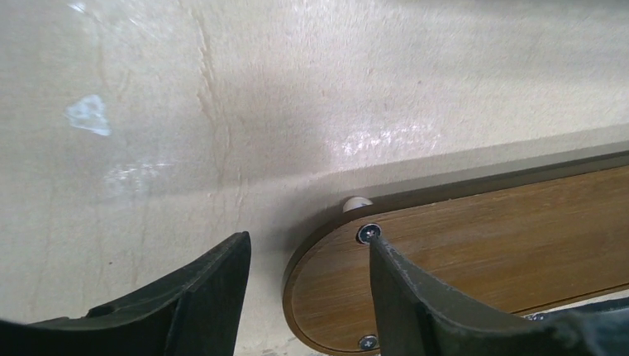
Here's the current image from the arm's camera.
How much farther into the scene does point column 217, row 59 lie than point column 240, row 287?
25 mm
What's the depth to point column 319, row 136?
176 mm
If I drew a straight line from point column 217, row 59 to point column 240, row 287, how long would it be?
94 mm
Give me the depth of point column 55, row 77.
145 mm
